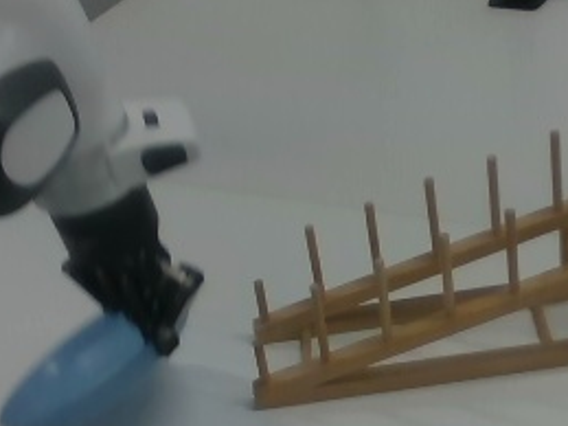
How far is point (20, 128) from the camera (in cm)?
82.2
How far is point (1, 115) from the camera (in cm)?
81.1
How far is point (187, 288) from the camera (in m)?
0.999
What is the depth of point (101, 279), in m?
1.025
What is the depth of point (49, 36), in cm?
85.7
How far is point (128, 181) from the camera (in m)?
0.939
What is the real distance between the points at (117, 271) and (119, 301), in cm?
3.1
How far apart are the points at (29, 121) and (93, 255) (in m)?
0.168
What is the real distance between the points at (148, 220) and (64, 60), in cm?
15.5
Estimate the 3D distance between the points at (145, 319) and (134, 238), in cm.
9.5
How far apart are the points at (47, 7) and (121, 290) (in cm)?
26.2
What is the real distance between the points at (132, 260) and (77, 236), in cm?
5.1
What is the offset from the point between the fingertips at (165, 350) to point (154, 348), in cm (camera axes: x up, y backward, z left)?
0.2, 1.1, 0.8
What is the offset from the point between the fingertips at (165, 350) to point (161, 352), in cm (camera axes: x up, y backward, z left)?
-0.1, 1.6, 0.2
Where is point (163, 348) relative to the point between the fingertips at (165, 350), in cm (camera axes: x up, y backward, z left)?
0.3, 1.7, 0.0
